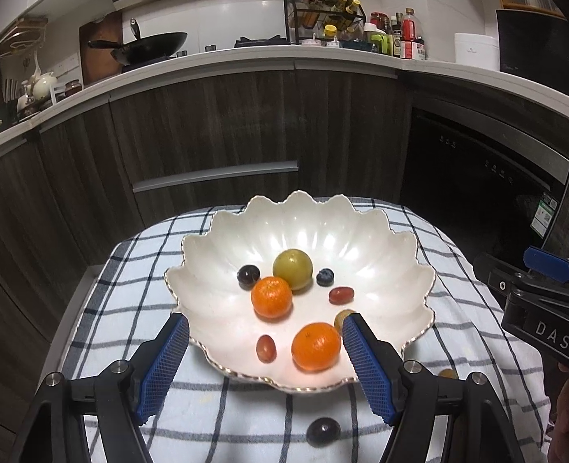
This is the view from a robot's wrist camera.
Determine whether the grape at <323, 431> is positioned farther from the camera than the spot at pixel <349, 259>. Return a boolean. false
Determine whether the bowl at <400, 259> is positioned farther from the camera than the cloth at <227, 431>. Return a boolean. true
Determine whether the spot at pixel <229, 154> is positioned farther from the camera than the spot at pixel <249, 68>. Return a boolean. true
